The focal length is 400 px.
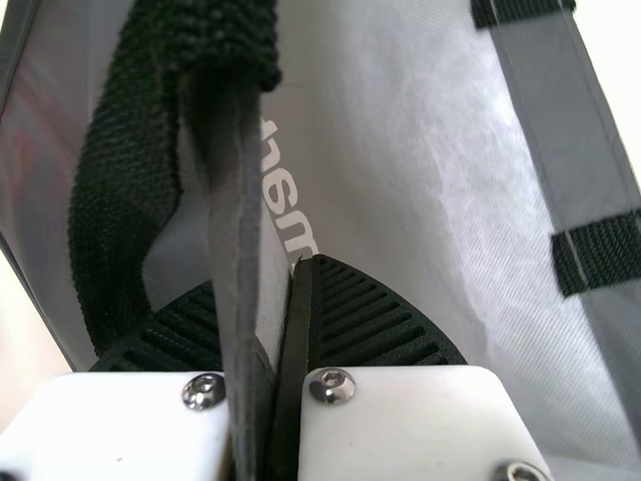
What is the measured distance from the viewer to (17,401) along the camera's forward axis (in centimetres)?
34.4

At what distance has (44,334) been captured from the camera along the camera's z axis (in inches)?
14.31

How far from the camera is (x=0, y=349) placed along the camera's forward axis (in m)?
0.35

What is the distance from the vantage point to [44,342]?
14.23 inches

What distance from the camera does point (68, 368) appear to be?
1.193 feet
